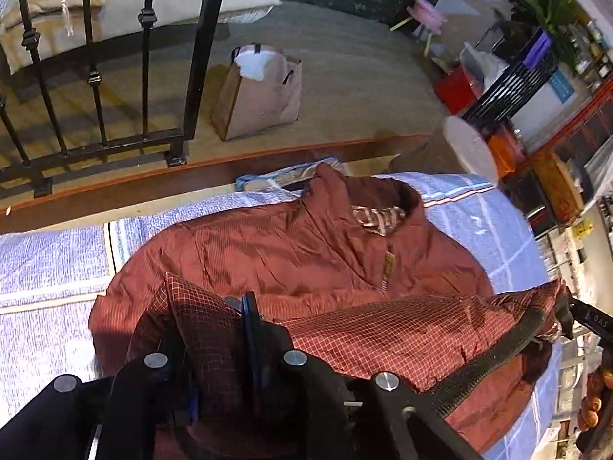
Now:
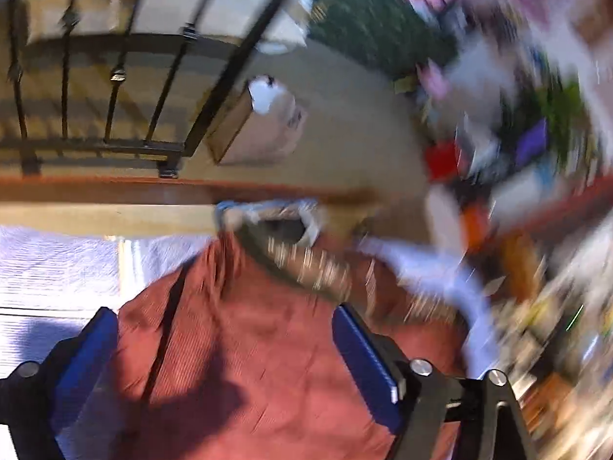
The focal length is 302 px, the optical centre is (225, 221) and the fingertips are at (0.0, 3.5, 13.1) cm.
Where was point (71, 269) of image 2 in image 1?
[58, 258]
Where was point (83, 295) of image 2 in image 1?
[71, 280]
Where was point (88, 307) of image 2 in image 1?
[76, 290]
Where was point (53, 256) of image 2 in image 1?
[42, 250]
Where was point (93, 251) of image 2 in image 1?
[79, 237]
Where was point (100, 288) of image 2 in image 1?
[87, 269]
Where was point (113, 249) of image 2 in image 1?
[98, 231]
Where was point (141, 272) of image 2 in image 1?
[126, 246]
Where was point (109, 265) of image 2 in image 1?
[95, 246]
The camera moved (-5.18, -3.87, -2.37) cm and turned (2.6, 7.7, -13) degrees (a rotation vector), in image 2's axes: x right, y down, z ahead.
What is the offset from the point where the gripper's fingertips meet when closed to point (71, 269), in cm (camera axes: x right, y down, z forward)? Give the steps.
Match in image 1: (58, 258)
Lens distortion: too large to triangulate
Depth ≈ 24.9 cm
Right of the camera ≈ -14.1 cm
Down from the camera ≈ 4.4 cm
From the fingertips = (right, down, depth) − fingertips = (-14.1, 4.4, 24.9) − (0.0, 3.5, 13.1) = (-14.1, 0.9, 11.8) cm
If I closed now, would that point be between the fingertips? no
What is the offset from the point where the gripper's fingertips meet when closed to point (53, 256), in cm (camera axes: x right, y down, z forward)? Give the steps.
Match in image 1: (42, 250)
Lens distortion: too large to triangulate
Depth ≈ 24.8 cm
Right of the camera ≈ -16.0 cm
Down from the camera ≈ 3.3 cm
From the fingertips = (right, down, depth) − fingertips = (-16.0, 3.3, 24.8) − (0.0, 3.5, 13.1) = (-16.0, -0.2, 11.7) cm
If I closed now, would that point be between the fingertips? no
